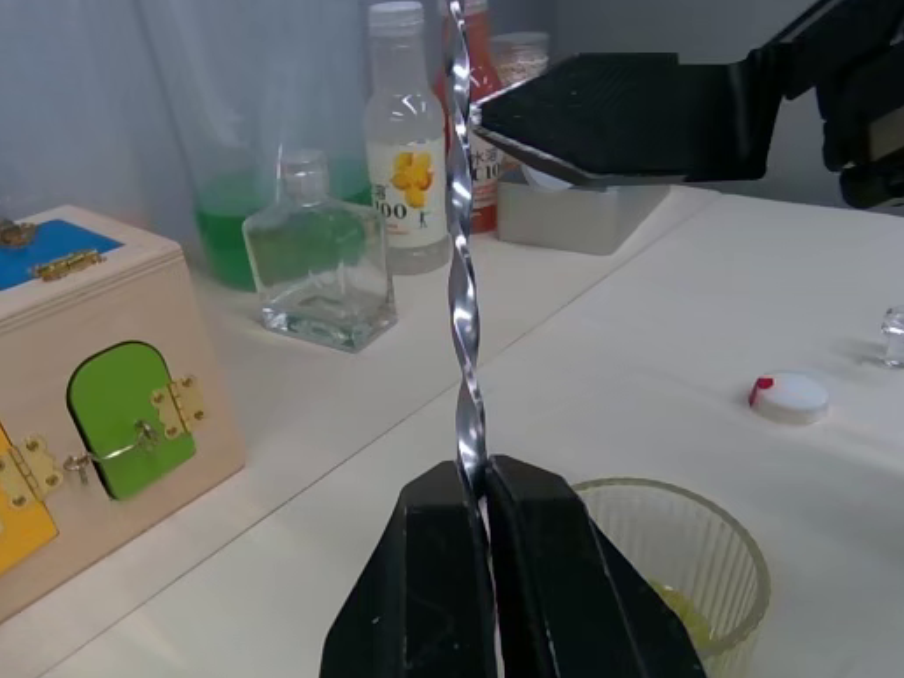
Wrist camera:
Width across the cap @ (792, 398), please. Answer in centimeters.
4.1
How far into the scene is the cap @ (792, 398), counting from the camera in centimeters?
37.0
